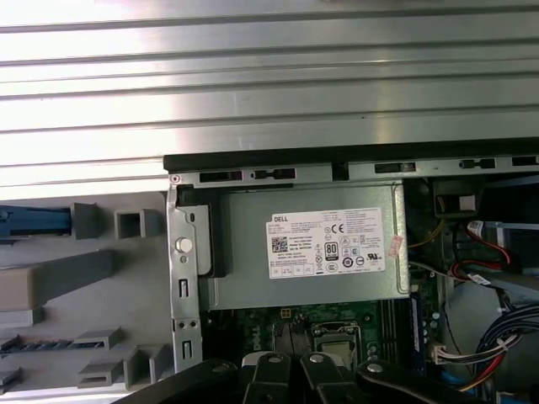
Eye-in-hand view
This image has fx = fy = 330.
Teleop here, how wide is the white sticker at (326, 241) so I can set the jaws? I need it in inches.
About 1.6in.

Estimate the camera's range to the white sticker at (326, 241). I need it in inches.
About 8.7in.

